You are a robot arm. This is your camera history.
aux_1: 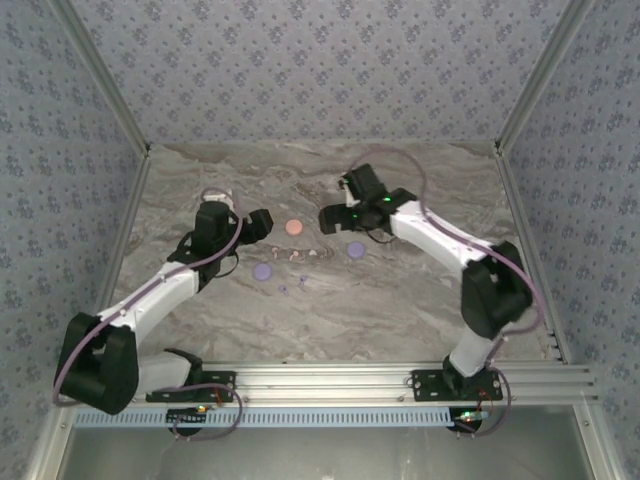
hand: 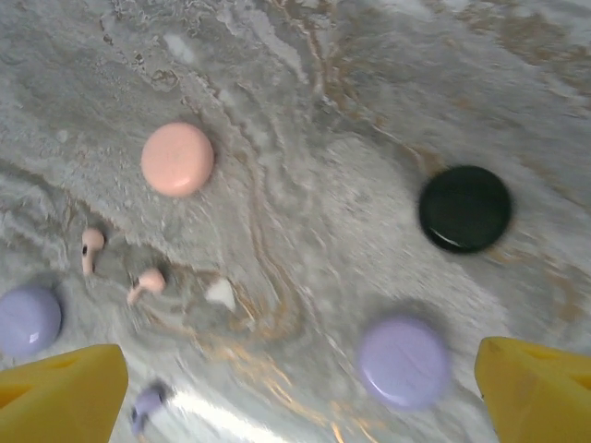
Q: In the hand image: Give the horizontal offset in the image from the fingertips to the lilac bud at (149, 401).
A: Maybe 97 mm to the left.
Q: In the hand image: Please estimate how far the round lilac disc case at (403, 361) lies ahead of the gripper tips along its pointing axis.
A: About 70 mm, forward only.
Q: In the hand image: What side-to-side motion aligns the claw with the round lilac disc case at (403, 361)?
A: About 55 mm to the right.
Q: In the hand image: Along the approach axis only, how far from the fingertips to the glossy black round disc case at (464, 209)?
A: I'd say 105 mm.
